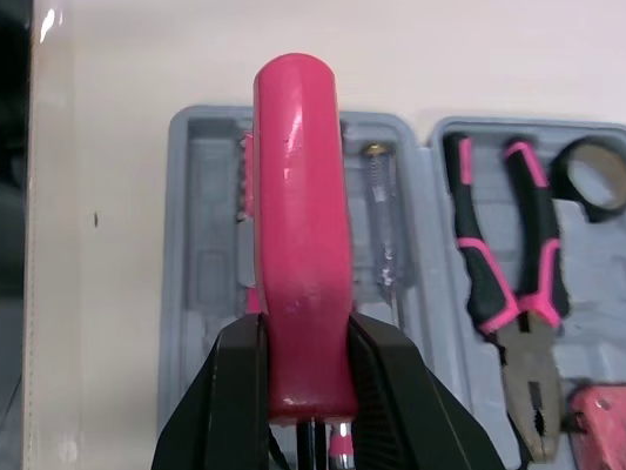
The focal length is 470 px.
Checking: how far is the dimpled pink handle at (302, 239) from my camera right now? Maybe 9.3 centimetres.
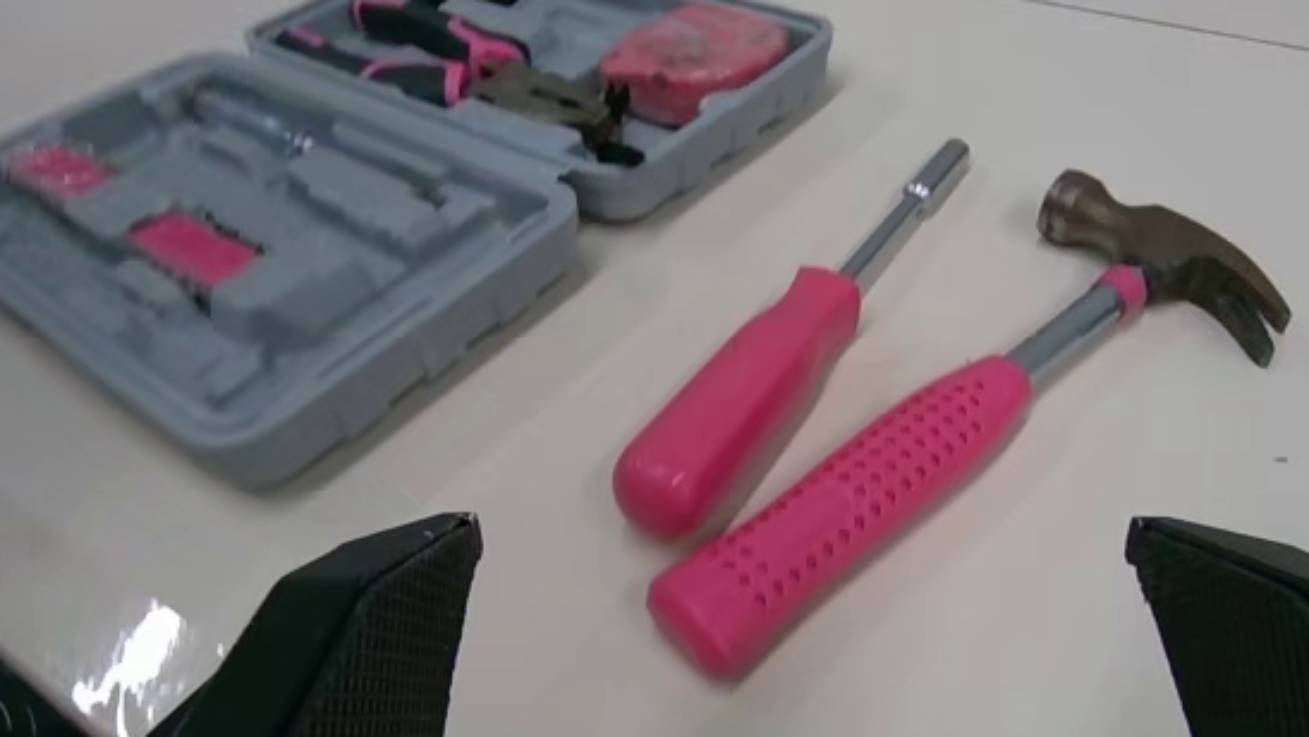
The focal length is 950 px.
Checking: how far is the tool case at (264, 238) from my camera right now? Maybe 27.5 centimetres.
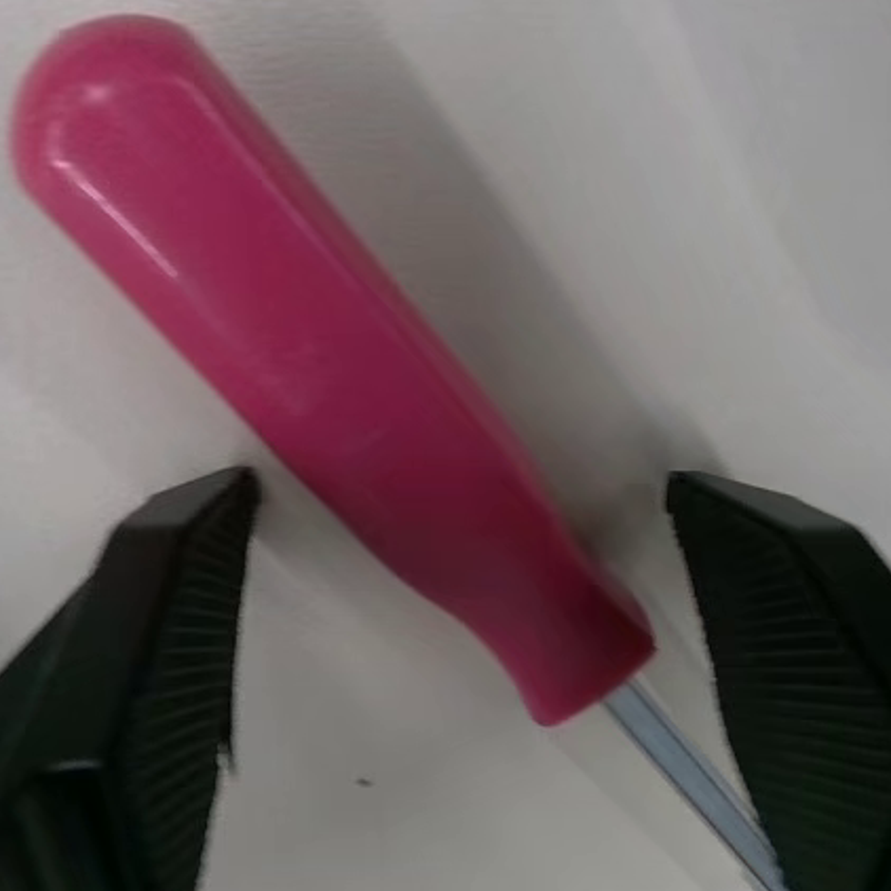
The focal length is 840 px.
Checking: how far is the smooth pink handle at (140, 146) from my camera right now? Maybe 7.0 centimetres.
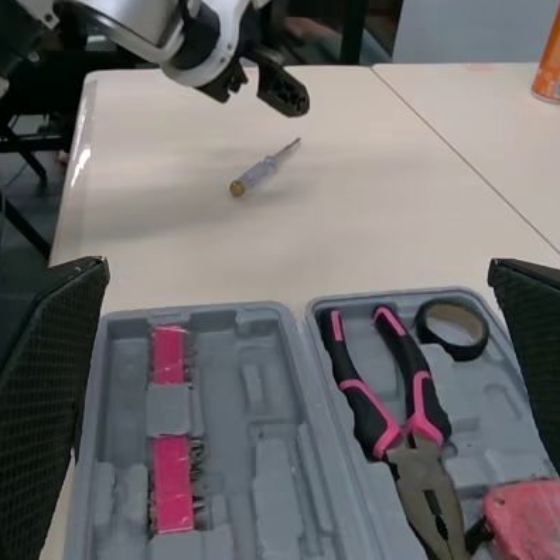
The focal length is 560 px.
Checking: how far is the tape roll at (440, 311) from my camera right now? Maybe 35.0 centimetres.
